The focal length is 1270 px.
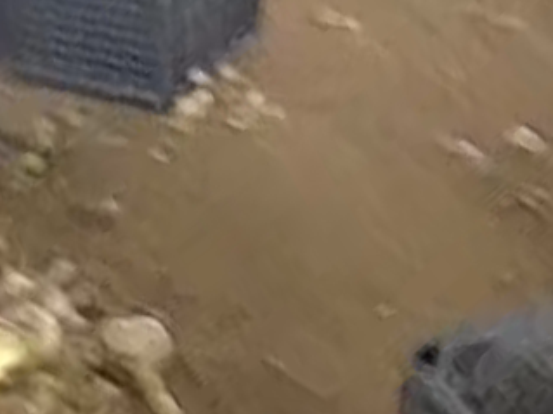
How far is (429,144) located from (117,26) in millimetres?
407

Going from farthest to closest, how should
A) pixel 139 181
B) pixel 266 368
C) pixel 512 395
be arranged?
pixel 139 181 → pixel 266 368 → pixel 512 395

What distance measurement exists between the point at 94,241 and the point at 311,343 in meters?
0.254

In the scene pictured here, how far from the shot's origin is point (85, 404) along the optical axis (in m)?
0.995

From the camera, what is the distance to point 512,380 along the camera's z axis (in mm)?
861

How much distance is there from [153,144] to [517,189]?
447 millimetres

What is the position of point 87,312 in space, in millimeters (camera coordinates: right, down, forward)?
(-181, 101, 1221)

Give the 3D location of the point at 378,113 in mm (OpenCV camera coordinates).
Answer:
(127, -117, 1581)

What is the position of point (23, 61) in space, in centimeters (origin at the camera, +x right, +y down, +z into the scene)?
(-31.3, -18.0, 155.5)

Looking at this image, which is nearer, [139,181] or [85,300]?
[85,300]

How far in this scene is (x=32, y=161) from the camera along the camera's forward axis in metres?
1.418

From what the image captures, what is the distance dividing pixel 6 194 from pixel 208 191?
8.81 inches

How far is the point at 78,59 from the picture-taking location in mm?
1521

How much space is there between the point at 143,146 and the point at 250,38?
0.949 feet

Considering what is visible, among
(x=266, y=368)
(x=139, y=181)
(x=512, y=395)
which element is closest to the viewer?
(x=512, y=395)

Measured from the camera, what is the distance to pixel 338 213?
1396mm

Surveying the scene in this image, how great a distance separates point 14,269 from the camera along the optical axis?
1.163 meters

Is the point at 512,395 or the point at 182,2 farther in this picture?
the point at 182,2

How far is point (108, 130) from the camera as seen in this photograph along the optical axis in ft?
4.776

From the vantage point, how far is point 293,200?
1.411 meters

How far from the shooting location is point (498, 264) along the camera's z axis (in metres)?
1.327

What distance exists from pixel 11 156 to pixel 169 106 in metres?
0.202

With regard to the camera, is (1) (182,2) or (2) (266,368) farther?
(1) (182,2)
